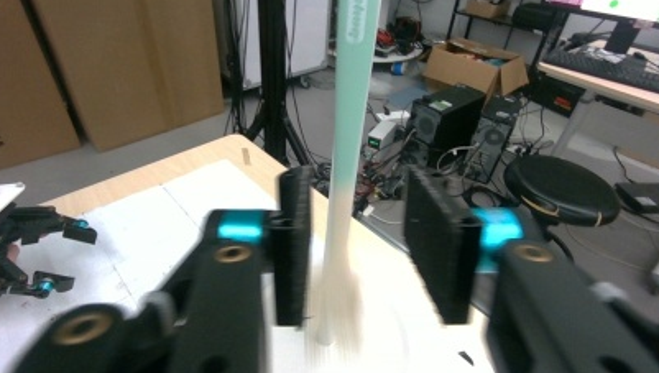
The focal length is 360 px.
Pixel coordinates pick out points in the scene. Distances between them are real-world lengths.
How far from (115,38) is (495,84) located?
2.15m

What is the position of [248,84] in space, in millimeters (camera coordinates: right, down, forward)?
(-514, -649, 2251)

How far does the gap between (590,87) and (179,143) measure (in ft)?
6.01

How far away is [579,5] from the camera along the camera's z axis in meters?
1.35

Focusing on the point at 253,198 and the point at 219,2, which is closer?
the point at 253,198

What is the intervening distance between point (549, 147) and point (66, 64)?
2483 mm

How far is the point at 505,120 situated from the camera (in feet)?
5.27

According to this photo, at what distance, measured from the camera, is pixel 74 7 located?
1414 mm

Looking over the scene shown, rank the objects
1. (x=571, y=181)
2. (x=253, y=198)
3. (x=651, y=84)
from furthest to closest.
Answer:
(x=651, y=84), (x=571, y=181), (x=253, y=198)

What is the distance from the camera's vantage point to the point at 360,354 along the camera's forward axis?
0.41 metres

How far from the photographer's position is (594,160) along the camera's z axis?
80.96 inches

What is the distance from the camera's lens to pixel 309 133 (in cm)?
215.2

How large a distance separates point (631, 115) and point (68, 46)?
2435mm

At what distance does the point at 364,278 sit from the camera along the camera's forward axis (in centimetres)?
49.4

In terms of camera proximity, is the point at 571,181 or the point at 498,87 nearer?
the point at 571,181

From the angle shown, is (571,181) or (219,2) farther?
(219,2)

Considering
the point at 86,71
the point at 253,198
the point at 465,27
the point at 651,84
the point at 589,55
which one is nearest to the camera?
the point at 253,198

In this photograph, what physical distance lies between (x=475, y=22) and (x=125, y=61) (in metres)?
2.63

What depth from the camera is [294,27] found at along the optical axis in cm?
230.9

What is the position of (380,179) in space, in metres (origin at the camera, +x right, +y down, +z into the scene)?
(0.244, -0.032, 1.725)

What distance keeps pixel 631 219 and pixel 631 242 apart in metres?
0.17

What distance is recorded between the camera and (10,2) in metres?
1.38

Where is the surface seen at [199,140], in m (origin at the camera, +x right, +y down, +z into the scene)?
(-0.718, -0.254, 1.948)
